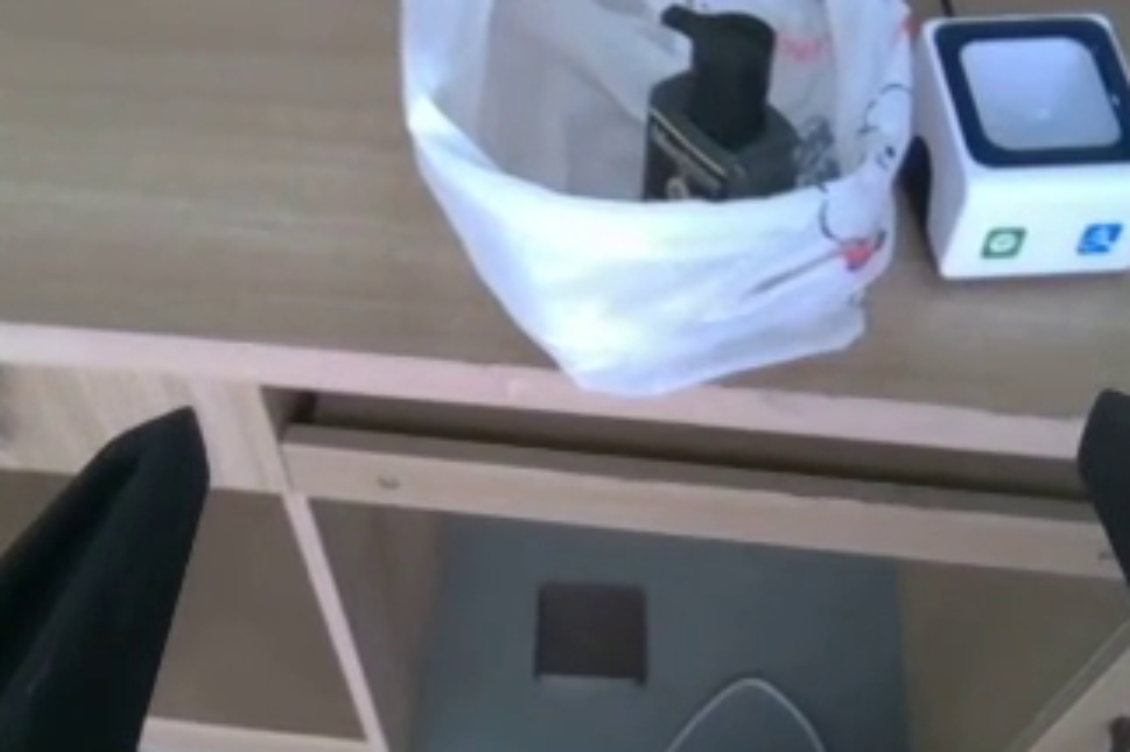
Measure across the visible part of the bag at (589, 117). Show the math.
Real span: about 20.6 cm
Edges: (407, 117), (907, 117)
Span in the image = 907 - 407 = 500 px
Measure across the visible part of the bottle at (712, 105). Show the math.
Real span: about 4.9 cm
Edges: (651, 102), (773, 108)
Span in the image = sqrt((773 - 651)^2 + (108 - 102)^2) = 122 px
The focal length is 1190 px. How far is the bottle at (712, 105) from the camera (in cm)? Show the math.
Distance = focal length * real span / span in the image = 1190 * 4.9 / 122 = 47.8 cm
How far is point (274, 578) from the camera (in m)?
1.11
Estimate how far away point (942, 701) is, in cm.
104.7
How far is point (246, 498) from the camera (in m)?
1.14
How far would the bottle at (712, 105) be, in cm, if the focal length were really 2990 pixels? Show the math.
Distance = focal length * real span / span in the image = 2990 * 4.9 / 122 = 120.1 cm
